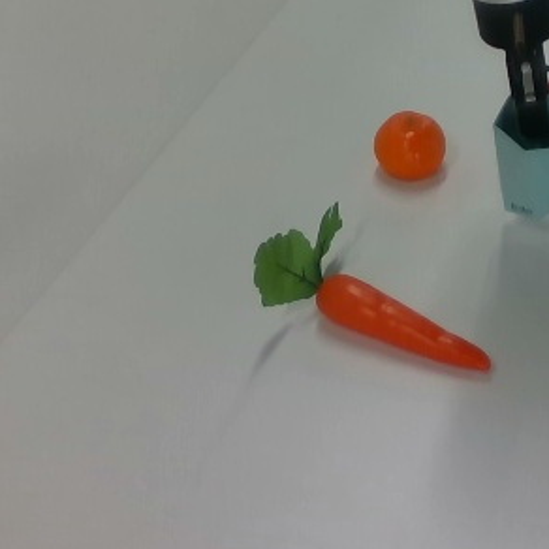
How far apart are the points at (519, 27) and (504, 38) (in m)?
0.018
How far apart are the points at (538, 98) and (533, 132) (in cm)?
8.4
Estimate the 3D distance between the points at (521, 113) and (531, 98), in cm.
2.1
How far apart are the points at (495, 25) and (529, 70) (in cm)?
5.4
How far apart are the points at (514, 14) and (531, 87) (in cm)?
6.8
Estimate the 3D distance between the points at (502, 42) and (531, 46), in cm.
2.4
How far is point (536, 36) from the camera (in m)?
0.987
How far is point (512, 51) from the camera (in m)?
0.997
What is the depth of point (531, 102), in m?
1.000
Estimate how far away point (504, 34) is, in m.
0.987
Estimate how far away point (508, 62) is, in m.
1.028
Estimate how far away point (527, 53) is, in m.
0.996
